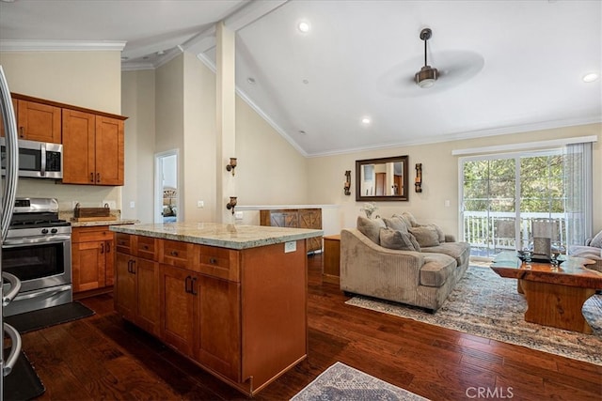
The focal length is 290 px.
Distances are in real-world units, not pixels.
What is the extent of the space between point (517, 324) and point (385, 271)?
1.26 meters

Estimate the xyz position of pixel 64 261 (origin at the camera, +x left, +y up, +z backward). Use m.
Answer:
(2.60, -0.67, -3.19)

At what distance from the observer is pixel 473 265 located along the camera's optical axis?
518 centimetres

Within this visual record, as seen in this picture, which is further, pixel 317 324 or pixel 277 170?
pixel 277 170

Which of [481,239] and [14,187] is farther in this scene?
[481,239]

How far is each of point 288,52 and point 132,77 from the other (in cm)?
311

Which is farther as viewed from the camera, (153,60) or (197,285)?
(153,60)

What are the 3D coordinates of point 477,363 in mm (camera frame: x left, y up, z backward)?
(-1254, -1164, -2068)

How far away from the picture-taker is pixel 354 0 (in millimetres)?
3604

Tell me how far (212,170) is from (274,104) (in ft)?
6.49

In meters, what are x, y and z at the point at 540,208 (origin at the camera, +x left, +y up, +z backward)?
(-4.16, -0.13, -5.05)

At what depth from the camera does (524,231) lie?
5.17 meters

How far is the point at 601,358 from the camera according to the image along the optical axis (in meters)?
2.13

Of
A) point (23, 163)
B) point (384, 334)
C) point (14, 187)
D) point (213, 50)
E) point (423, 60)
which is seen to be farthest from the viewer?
point (213, 50)

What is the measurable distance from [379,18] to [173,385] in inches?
174

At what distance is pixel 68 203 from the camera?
12.6ft

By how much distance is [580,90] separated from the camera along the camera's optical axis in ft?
13.6

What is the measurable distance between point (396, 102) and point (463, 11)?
189 cm

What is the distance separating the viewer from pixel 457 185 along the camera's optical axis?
5727 mm

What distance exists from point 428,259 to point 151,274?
282 cm

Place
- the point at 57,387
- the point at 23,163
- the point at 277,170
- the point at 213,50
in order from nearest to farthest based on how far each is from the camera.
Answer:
the point at 57,387 < the point at 23,163 < the point at 213,50 < the point at 277,170

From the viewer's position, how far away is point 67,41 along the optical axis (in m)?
3.74

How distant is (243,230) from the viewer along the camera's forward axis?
7.36 ft
